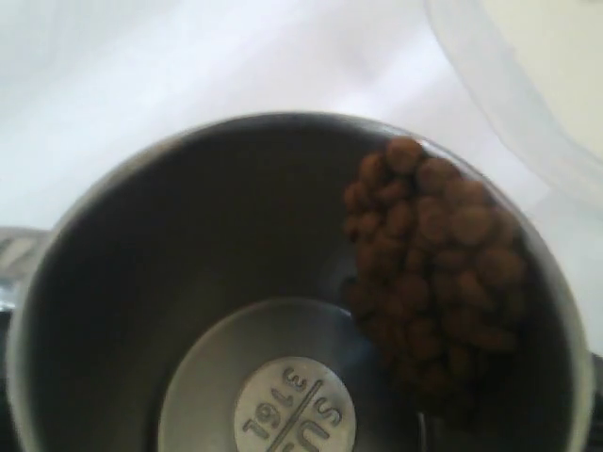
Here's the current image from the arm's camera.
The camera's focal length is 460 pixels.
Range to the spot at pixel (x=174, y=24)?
About 36cm from the camera.
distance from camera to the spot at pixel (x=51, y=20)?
Roughly 35cm.
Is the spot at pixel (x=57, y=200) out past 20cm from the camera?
Yes
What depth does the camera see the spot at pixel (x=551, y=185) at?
The camera is 45cm from the spot at pixel (x=551, y=185).
